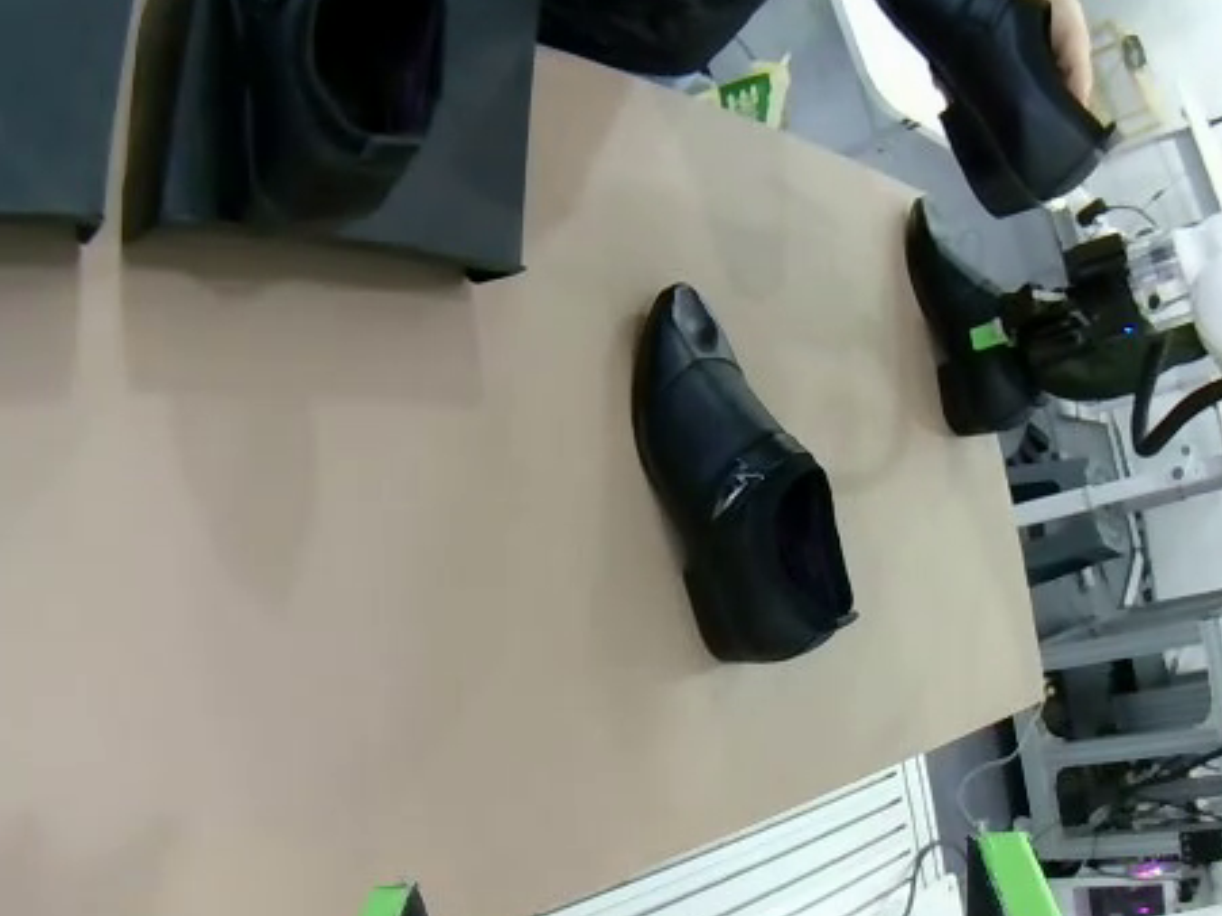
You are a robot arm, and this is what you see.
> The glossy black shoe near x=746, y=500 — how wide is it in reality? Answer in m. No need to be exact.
0.10
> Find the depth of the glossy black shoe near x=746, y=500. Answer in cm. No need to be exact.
62
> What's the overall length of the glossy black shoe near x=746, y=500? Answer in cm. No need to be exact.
27
